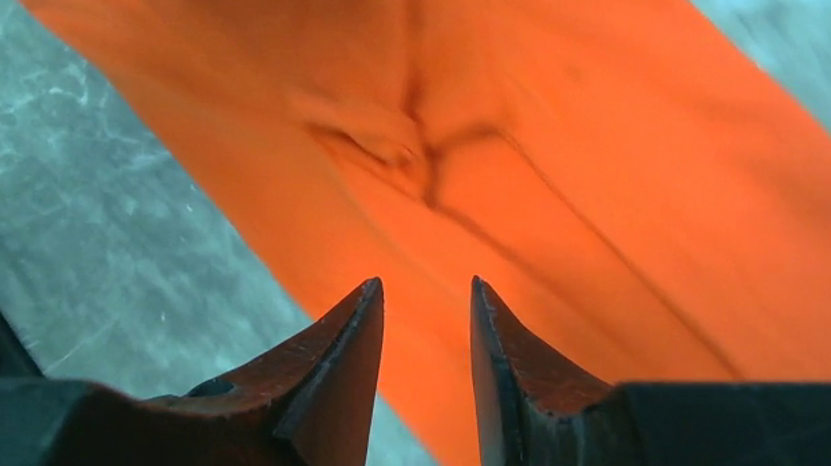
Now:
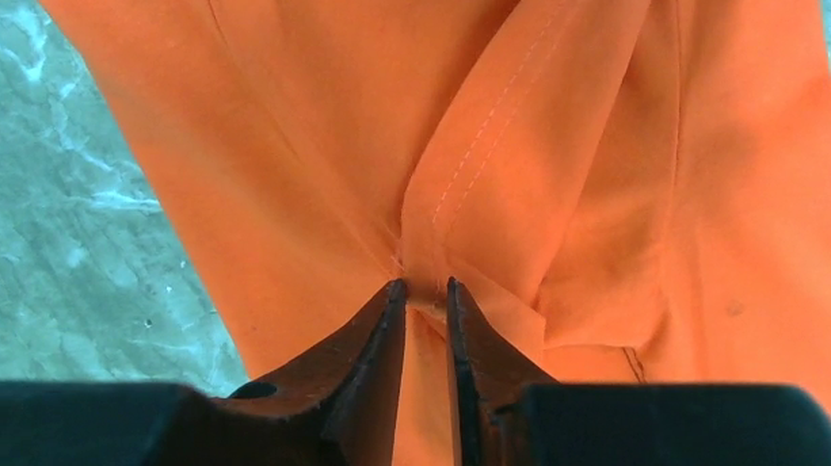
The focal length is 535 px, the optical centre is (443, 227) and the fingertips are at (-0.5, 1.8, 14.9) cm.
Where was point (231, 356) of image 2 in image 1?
[238, 244]
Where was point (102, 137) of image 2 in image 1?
[128, 123]
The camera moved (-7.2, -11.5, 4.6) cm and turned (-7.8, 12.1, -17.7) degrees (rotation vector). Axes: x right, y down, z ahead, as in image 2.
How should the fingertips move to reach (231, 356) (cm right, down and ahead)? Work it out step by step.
In image 1: (238, 244)
Lens distortion: small
Corrected for the turn = (238, 244) rotated by (7.8, -12.1, 17.7) degrees = (110, 79)
Parallax in y = 79 - 356 = -277 px
Pixels from centre = 79 - 227 = -148 px
Depth = (focal length * move down - pixels from centre * move ahead) / parallax = (535 * (-11.5) - (-148) * 4.6) / (-277) = (-6152.5 - (-680.8)) / (-277) = -5471.7 / (-277) = 19.8 cm
Right of the camera = (x - centre x) * depth / focal length = (231 - 443) * 19.8 / 535 = -7.8 cm
Down from the camera = (y - centre y) * depth / focal length = (356 - 227) * 19.8 / 535 = 4.8 cm
Offset = (right, down, depth) - fingertips = (-7.8, 4.8, 19.8) - (-0.5, 1.8, 14.9) = (-7.3, 3.0, 4.9) cm
Is that point where the fingertips would close? no
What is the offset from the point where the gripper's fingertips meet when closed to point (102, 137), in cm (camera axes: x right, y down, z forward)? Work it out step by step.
In image 1: (128, 123)
Lens distortion: small
Corrected for the turn = (128, 123) rotated by (7.8, -12.1, 17.7) degrees = (3, -112)
Parallax in y = -112 - 137 = -249 px
Pixels from centre = -112 - 227 = -339 px
Depth = (focal length * move down - pixels from centre * move ahead) / parallax = (535 * (-11.5) - (-339) * 4.6) / (-249) = (-6152.5 - (-1559.4)) / (-249) = -4593.1 / (-249) = 18.4 cm
Right of the camera: about -11.9 cm
Down from the camera: about -3.1 cm
Offset = (right, down, depth) - fingertips = (-11.9, -3.1, 18.4) - (-0.5, 1.8, 14.9) = (-11.4, -4.9, 3.5) cm
Is that point where the fingertips would close? no
